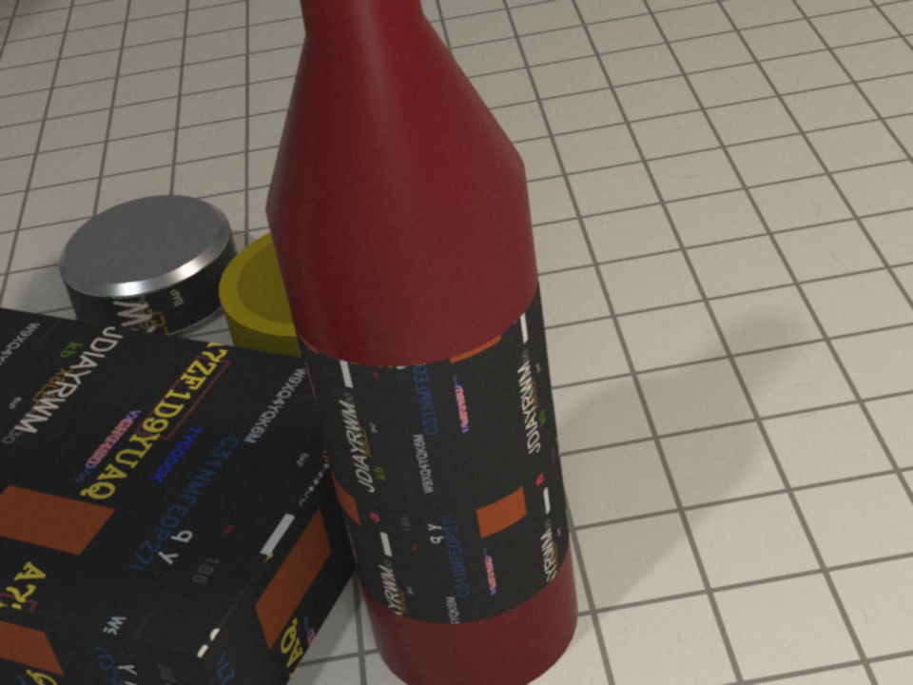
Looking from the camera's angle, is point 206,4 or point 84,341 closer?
point 84,341

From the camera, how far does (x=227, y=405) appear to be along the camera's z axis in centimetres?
55.0

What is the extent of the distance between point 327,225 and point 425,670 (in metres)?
0.181

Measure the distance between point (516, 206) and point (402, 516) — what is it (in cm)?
10.8

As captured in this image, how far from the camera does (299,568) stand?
0.506m

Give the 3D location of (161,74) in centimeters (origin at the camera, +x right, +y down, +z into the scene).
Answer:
(-19.0, -17.3, 91.8)

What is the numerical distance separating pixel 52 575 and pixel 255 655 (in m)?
0.075

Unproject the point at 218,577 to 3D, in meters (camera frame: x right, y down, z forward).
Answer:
(-0.080, 0.079, 0.478)

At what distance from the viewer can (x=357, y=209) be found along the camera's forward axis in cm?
37.9

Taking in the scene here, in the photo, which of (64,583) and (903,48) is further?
(903,48)

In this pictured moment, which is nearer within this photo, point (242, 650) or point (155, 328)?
point (242, 650)

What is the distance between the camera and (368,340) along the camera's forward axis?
0.399 meters

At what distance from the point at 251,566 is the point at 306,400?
0.281ft

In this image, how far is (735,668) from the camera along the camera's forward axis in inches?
19.30

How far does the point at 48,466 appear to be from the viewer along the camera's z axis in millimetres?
535

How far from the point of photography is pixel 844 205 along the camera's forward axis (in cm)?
70.0

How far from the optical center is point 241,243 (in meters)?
0.747
